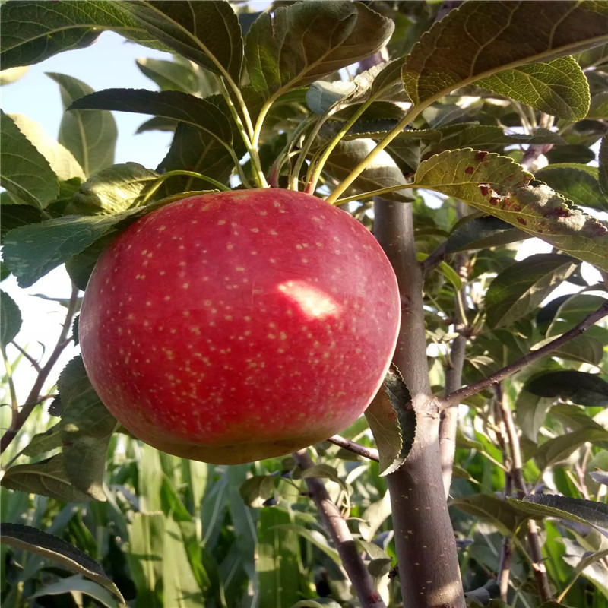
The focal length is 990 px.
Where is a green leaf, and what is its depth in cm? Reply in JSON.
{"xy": [163, 109], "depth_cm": 30.9}
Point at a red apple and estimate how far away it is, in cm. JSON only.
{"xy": [239, 324], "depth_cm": 24.5}
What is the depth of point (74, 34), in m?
0.31
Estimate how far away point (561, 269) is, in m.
0.38
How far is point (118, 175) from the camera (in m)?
0.29
